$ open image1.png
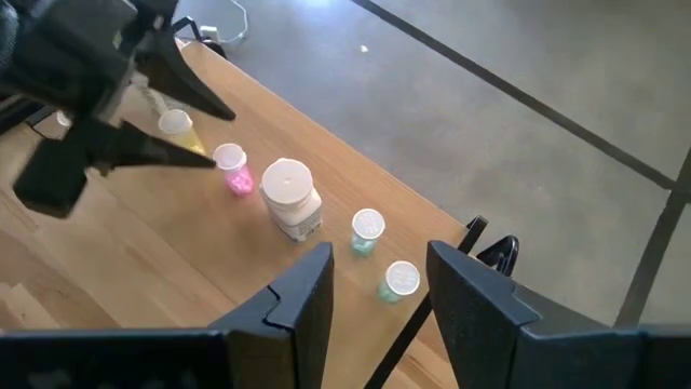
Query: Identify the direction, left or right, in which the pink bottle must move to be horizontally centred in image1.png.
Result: right
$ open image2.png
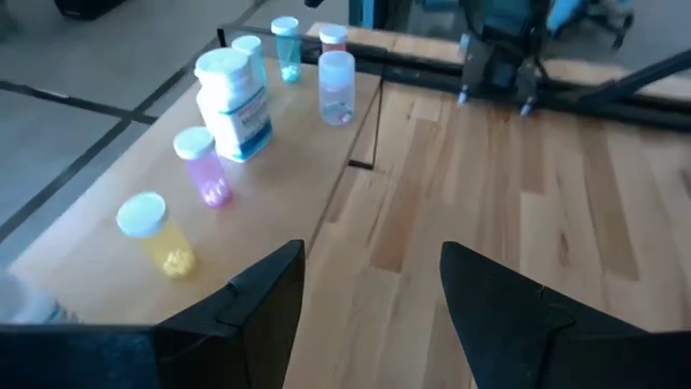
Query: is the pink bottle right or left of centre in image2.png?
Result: left
